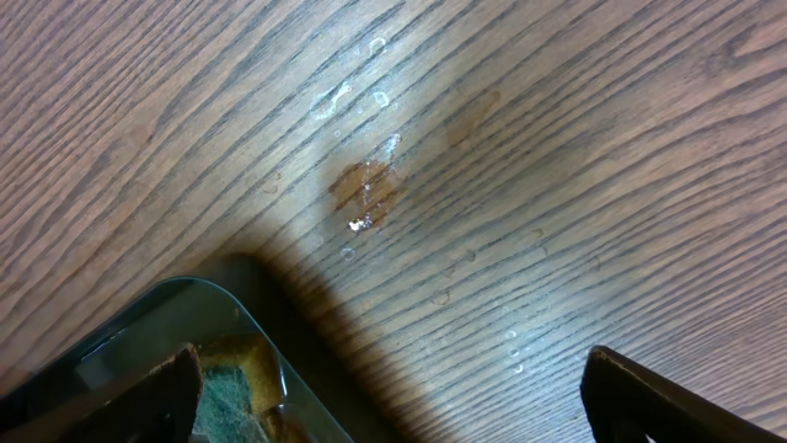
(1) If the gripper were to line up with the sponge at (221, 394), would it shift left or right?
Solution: Left for the sponge at (221, 394).
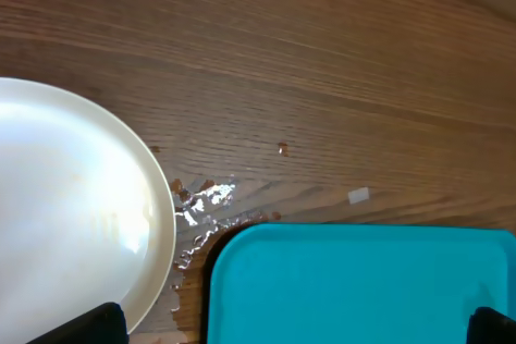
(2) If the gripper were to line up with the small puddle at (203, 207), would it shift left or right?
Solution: Left for the small puddle at (203, 207).
